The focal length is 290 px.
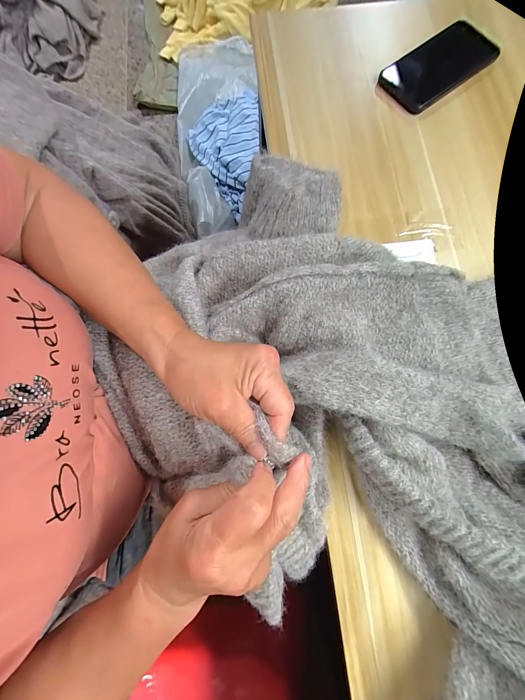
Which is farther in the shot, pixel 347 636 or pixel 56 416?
pixel 347 636

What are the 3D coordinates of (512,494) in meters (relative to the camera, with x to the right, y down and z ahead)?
(0.228, 0.132, 0.266)

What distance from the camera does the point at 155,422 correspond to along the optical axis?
24.1cm

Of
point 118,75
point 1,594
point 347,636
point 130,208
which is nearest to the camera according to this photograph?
point 1,594

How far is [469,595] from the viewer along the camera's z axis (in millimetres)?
235

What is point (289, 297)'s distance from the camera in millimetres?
274

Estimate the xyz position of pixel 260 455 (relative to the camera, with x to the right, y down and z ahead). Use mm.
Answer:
(-1, 72, 200)

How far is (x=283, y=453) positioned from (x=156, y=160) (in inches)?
38.46

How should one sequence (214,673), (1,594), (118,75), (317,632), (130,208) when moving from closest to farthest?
(1,594), (214,673), (130,208), (317,632), (118,75)

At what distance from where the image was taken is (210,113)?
1092mm

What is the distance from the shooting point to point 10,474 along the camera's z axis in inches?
6.52

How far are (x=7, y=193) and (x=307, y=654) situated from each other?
4.032 ft

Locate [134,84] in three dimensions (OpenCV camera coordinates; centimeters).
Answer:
(-54.2, -112.7, 124.0)

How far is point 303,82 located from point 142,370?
47.0 cm

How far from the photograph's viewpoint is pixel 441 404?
0.787 ft

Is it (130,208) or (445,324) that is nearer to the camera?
(445,324)

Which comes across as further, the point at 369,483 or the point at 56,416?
the point at 369,483

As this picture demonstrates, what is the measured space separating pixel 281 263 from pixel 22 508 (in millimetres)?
269

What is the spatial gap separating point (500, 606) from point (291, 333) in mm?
274

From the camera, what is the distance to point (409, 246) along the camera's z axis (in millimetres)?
345

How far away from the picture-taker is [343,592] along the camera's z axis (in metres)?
0.273

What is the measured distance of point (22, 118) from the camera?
1.913 feet

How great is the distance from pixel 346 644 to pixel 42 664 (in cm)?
23.9
